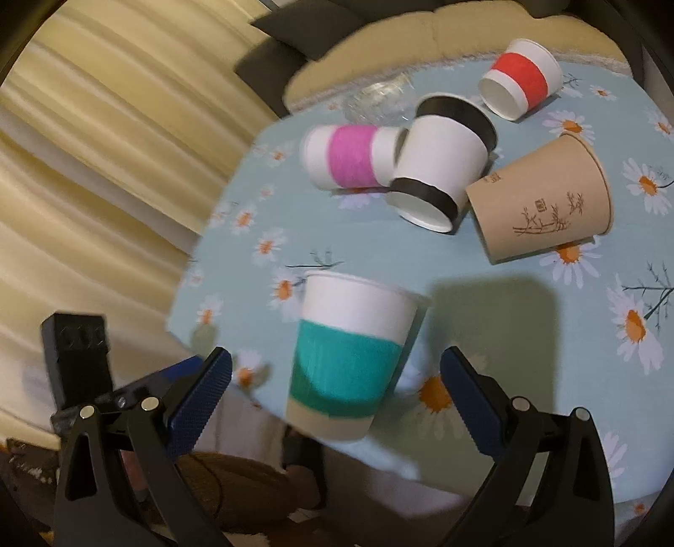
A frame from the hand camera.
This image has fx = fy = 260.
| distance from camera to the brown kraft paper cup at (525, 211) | 10.7 cm |
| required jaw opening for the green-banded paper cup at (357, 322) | 5.9 cm |
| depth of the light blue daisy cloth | 11.7 cm |
